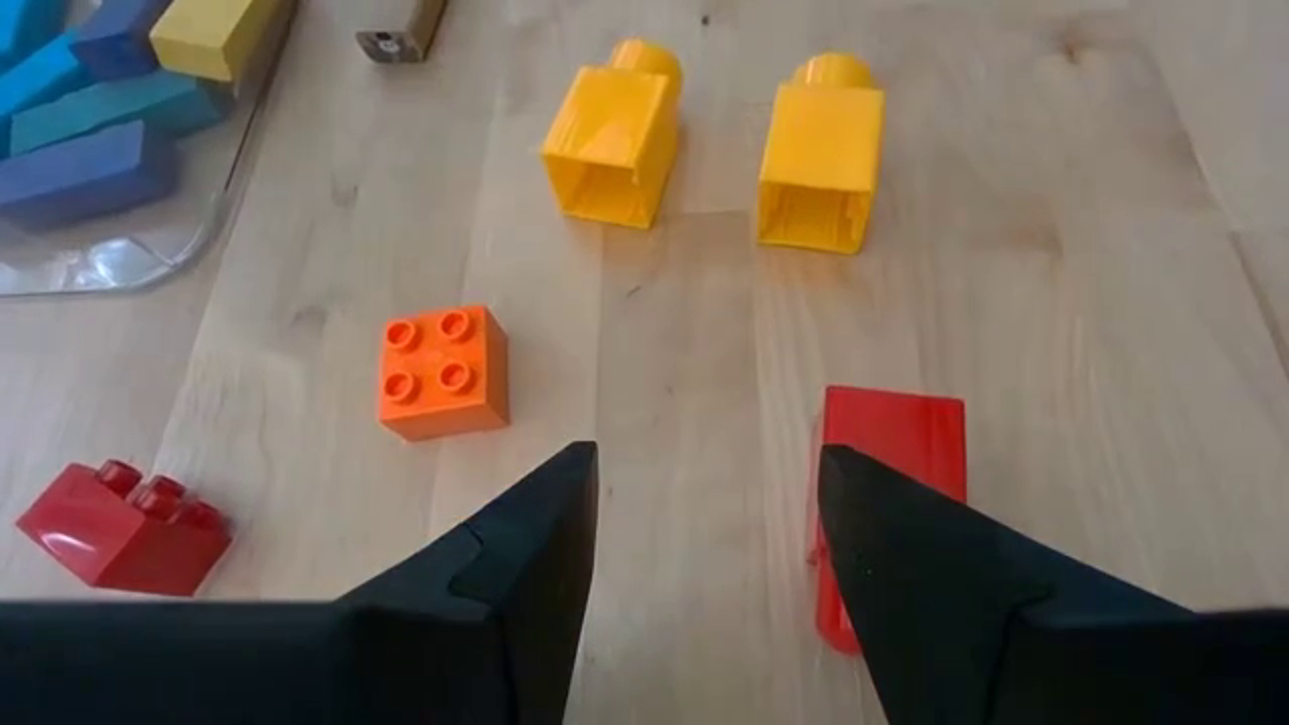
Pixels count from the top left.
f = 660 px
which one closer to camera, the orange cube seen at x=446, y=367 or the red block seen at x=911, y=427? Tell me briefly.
That's the red block.

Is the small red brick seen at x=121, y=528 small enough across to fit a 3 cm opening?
no

